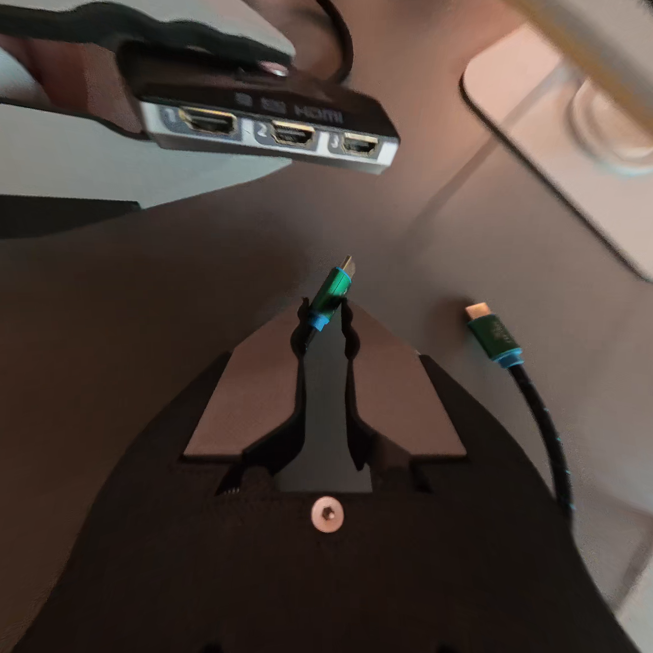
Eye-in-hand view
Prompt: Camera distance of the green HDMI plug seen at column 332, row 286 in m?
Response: 0.144 m

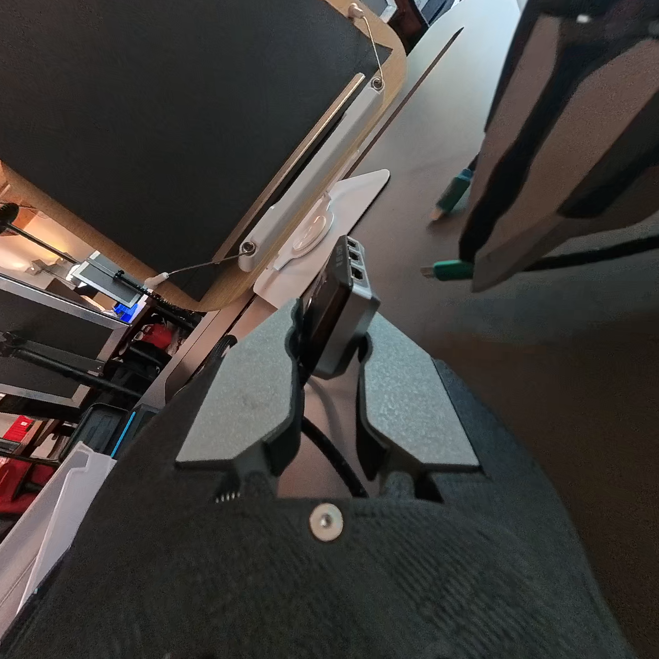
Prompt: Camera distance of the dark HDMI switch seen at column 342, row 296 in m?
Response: 0.095 m

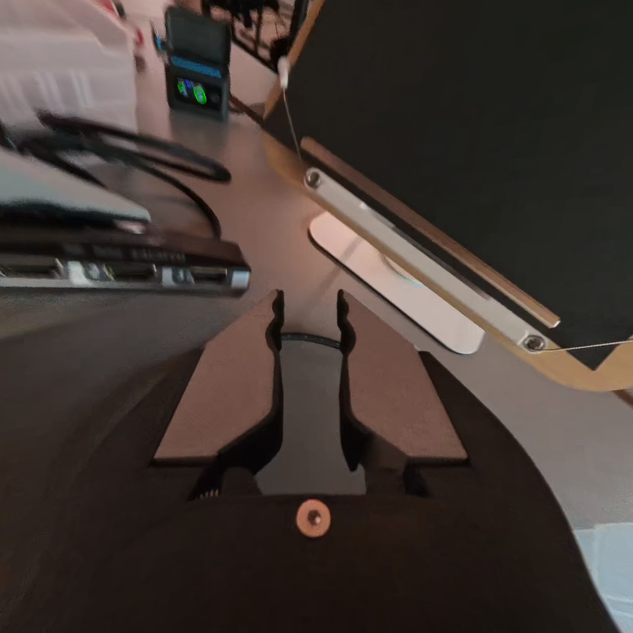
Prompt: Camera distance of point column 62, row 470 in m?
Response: 0.150 m

